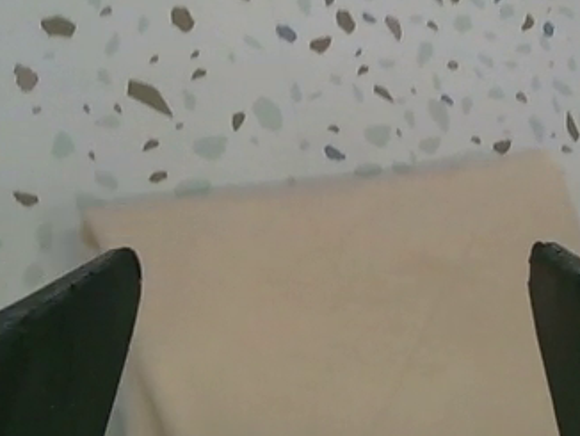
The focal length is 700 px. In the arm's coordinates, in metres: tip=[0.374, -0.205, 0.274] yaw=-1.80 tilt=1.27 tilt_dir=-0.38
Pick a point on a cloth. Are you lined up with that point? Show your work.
Cloth: at (338, 403)
Going straight down, the gripper lands at: (161, 348)
Error right in the picture ≈ 0.086 m
Error up in the picture ≈ -0.023 m
Picture right, in the arm's axes = (cos(yaw), sin(yaw)) = (cos(-1.80), sin(-1.80)) = (-0.227, -0.974)
Picture up, in the arm's axes = (-sin(yaw), cos(yaw)) = (0.974, -0.227)
Move = error right × picture right + error up × picture up = 0.086 × (-0.227, -0.974) + (-0.023) × (0.974, -0.227) = (-0.042, -0.079) m
Target = tip + move = (0.374, -0.205) + (-0.042, -0.079) = (0.332, -0.284) m
Length of the move = √((-0.042)² + (-0.079)²) = 0.089 m
Lined up (within 0.02 m)? 0.089 ≥ 0.02, so no
